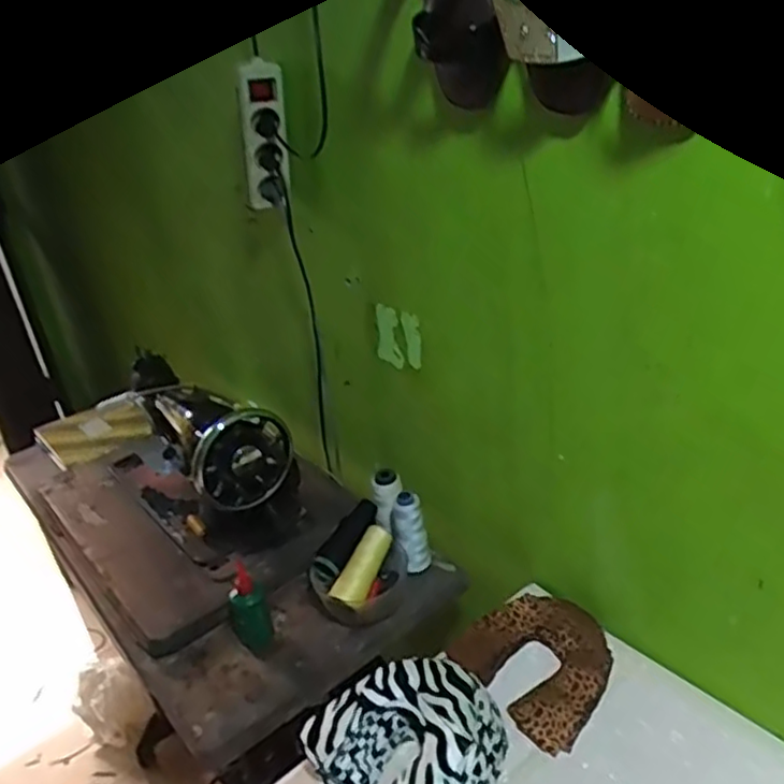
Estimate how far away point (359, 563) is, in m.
0.904
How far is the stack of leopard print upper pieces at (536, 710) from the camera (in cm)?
81.0
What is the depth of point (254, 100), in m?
0.898
